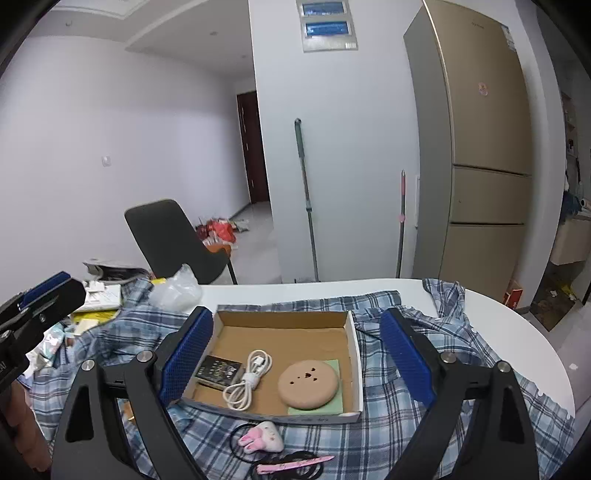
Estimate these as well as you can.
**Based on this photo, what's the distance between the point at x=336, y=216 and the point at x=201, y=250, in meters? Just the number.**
0.828

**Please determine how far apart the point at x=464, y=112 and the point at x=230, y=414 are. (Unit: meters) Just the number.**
1.142

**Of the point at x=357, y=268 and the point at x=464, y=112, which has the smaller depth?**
point at x=464, y=112

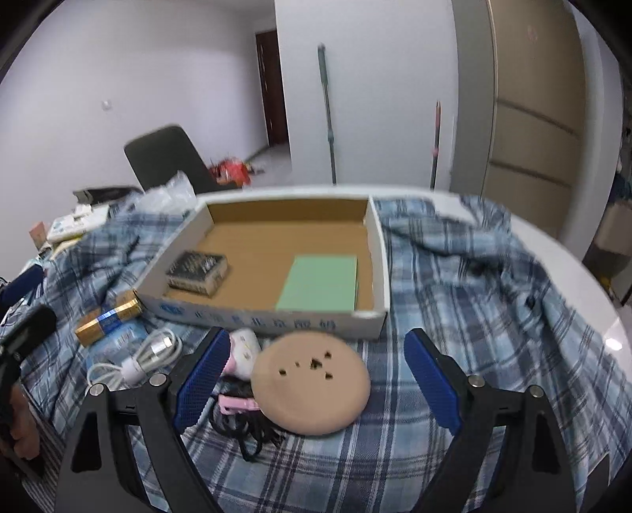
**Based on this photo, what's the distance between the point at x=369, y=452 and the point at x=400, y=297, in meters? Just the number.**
0.148

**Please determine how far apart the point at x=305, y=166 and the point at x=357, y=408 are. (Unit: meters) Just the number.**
1.409

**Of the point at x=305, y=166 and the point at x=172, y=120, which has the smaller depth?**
point at x=305, y=166

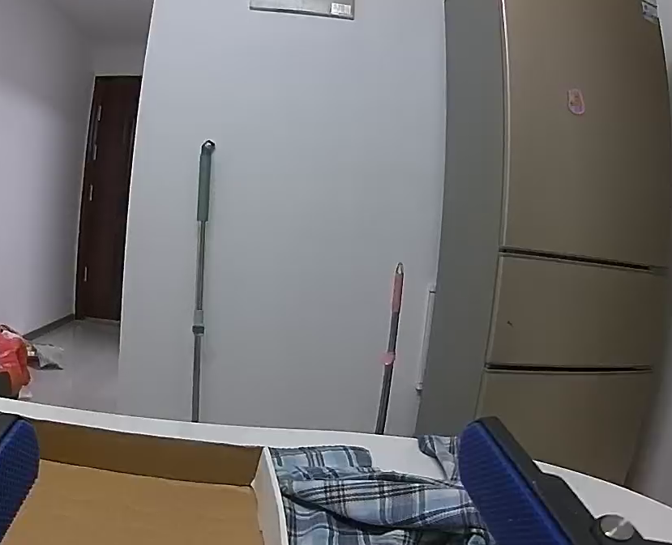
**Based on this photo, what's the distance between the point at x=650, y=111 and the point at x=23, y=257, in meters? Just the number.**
3.547

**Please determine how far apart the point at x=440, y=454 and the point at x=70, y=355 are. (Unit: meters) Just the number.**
3.117

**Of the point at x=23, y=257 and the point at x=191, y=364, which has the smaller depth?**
point at x=191, y=364

